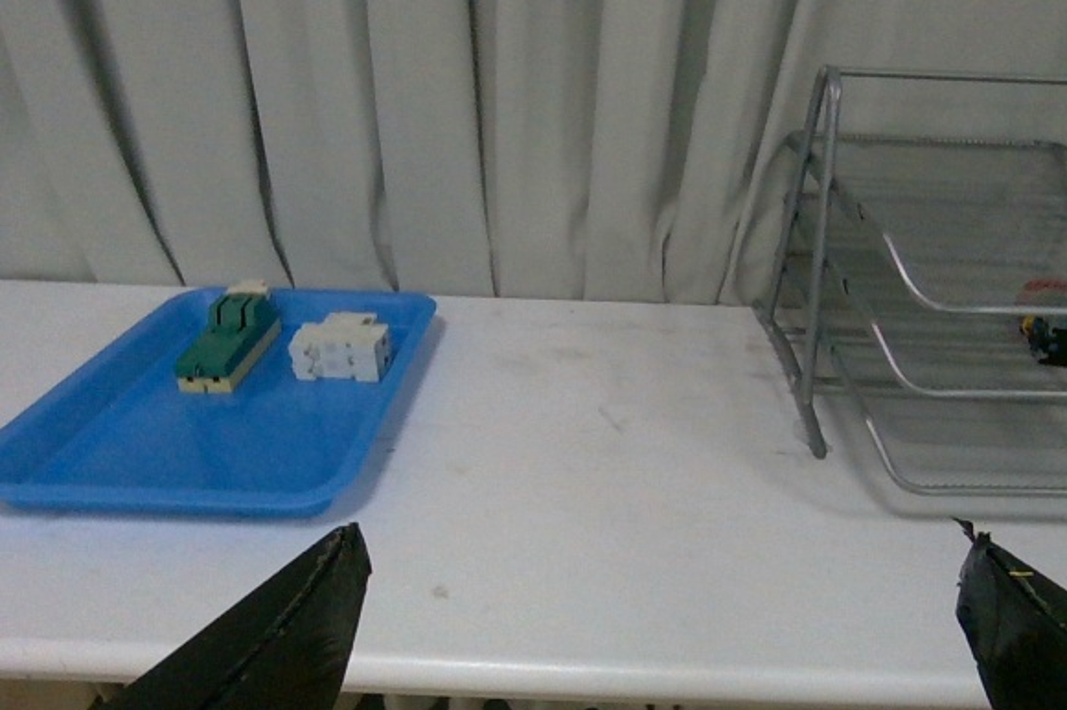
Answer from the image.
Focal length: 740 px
Q1. is the white blocky component over 200 millimeters wide
A1. no

Q2. The blue plastic tray or the green switch block: which one is farther away from the camera?
A2. the green switch block

Q3. At what distance from the camera does the white blocky component appear?
A3. 628 millimeters

Q4. how far the white blocky component at (343, 348) from the blue plastic tray at (129, 460)
A4. 179 millimeters

